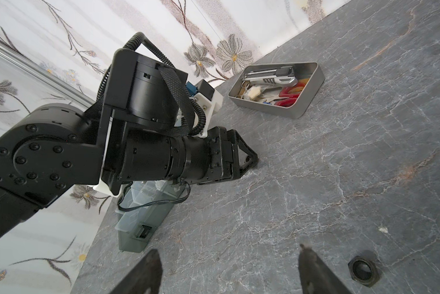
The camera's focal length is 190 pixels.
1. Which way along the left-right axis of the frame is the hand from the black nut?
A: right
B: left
B: left
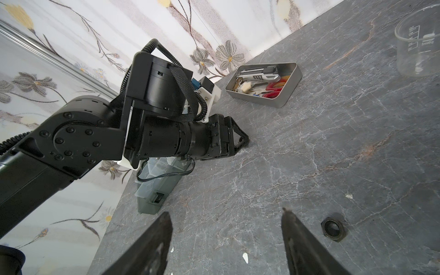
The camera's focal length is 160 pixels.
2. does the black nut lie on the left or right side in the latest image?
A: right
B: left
A: right
